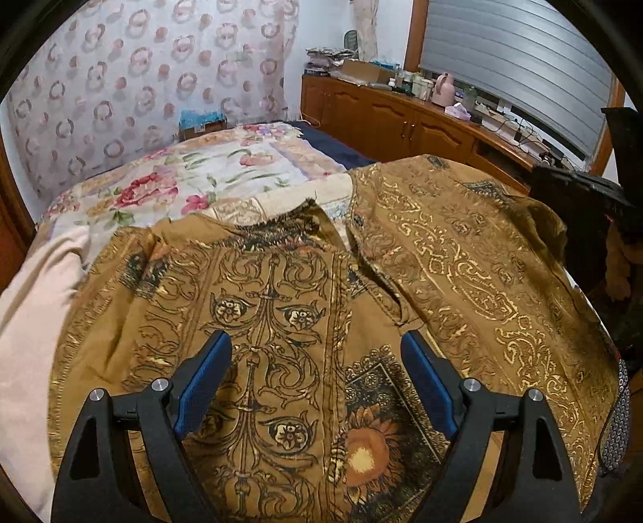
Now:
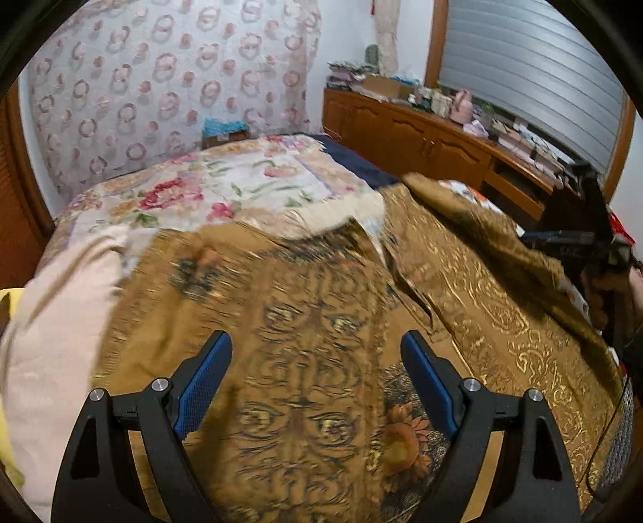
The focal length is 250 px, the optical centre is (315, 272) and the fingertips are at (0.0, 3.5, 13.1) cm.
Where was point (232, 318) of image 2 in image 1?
[179, 314]
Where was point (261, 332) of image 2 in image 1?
[208, 328]
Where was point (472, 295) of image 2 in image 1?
[450, 279]
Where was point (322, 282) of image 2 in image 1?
[276, 270]
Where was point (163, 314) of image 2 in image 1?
[115, 313]
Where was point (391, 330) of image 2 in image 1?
[353, 321]
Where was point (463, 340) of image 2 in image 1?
[440, 330]
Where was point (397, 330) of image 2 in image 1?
[361, 321]
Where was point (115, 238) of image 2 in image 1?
[74, 240]
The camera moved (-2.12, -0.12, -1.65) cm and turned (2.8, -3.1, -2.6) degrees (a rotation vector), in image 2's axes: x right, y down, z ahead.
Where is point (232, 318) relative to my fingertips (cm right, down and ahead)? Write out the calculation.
In image 1: (179, 314)
Lens distortion: too large to triangulate
Estimated depth ~ 14.7 cm
Right of the camera ~ -5.1 cm
Down from the camera ~ 2.9 cm
From the fingertips = (right, down, depth) - fingertips = (-5.1, 2.9, 14.7) - (0.0, 3.5, 13.1) = (-5.1, -0.6, 1.6) cm
Between the fingers? no
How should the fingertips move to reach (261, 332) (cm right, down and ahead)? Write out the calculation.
In image 1: (208, 328)
Lens distortion: too large to triangulate
Estimated depth ~ 14.5 cm
Right of the camera ~ -3.3 cm
Down from the camera ~ 3.6 cm
From the fingertips = (right, down, depth) - fingertips = (-3.3, 3.6, 14.5) - (0.0, 3.5, 13.1) = (-3.3, 0.1, 1.4) cm
Between the fingers? maybe
